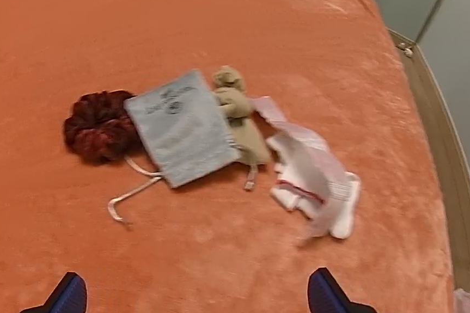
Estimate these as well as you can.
Operator: Is the grey-blue pouch under 20 centimeters wide?
Robot: yes
Operator: which direction does the white sock have to move sideways to be centered in the pic?
Robot: left
Operator: Moving the grey-blue pouch horizontally to reach the white sock: right or left?
Robot: right
Operator: width of the dark red scrunchie less than 13 centimeters?
Robot: yes
